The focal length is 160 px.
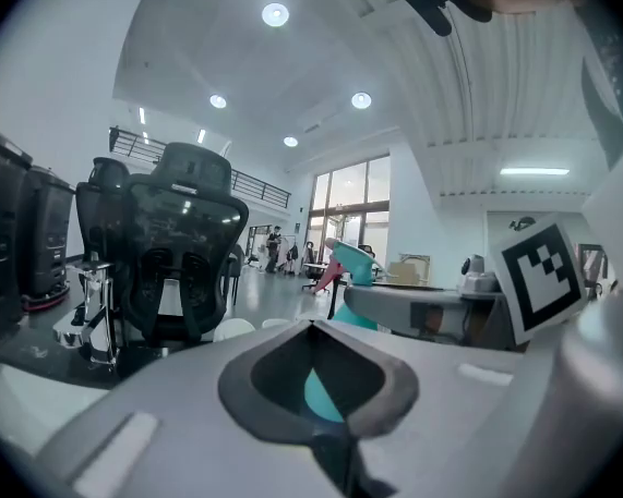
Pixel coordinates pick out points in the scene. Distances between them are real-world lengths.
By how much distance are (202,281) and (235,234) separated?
0.267 metres

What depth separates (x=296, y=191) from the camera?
6.723 m

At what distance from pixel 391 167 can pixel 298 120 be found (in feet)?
10.765

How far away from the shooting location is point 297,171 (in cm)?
654.0

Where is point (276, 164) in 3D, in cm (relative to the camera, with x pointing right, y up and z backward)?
(-151.2, 367.2, -647.4)

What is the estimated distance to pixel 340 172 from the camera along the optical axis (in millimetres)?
5706

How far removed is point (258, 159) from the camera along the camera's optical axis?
19.426 feet

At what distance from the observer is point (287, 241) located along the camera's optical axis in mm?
6267

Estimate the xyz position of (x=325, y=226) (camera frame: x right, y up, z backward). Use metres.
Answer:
(0.516, 0.829, -5.888)

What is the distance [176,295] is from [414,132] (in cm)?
249.4

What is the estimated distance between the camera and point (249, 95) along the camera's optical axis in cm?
357.2

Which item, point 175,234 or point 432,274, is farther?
point 432,274

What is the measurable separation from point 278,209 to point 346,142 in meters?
3.628

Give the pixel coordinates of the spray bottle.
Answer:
(354, 267)

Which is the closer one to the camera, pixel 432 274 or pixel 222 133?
pixel 432 274

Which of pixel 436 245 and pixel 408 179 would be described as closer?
pixel 436 245

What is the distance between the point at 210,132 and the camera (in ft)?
14.705

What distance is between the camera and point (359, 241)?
4.996 m
